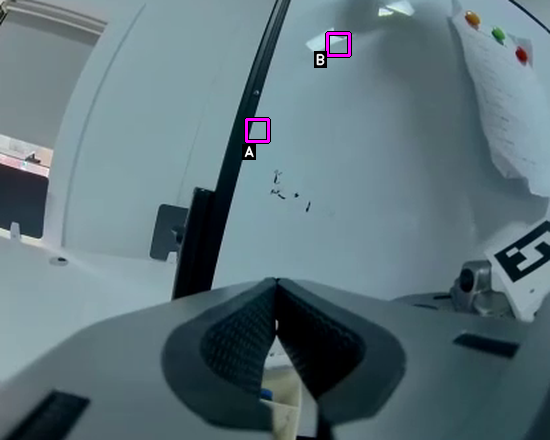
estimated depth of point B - 170 mm
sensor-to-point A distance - 189 mm
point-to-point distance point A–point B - 145 mm
